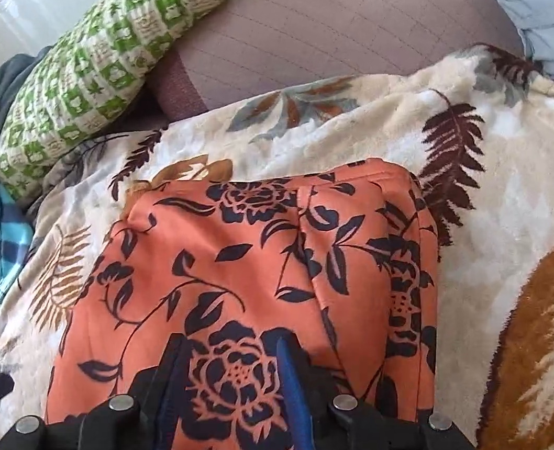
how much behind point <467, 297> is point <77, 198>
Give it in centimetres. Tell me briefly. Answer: Just about 23.7 centimeters.
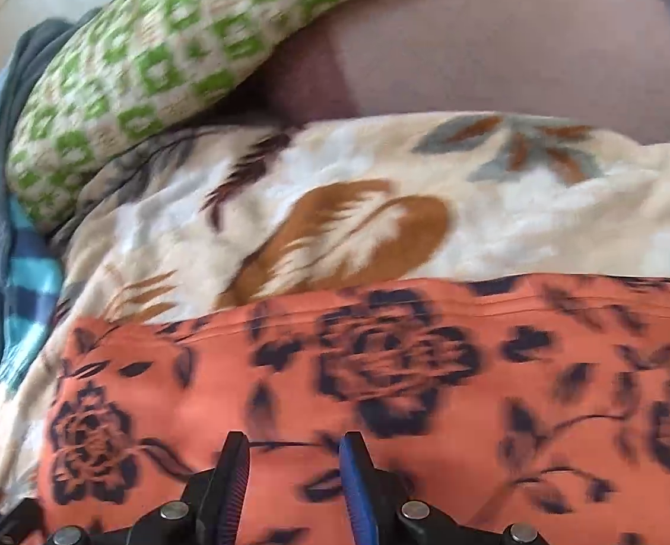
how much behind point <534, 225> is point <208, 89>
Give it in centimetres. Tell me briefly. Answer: Just about 8.0 centimeters.
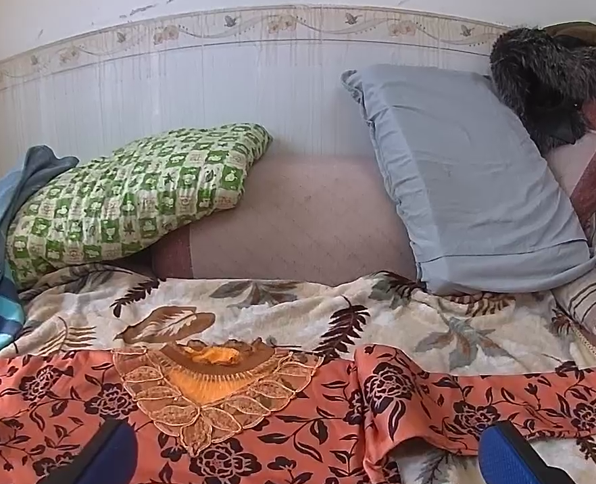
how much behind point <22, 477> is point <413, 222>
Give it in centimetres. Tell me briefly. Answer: Just about 39.9 centimeters.
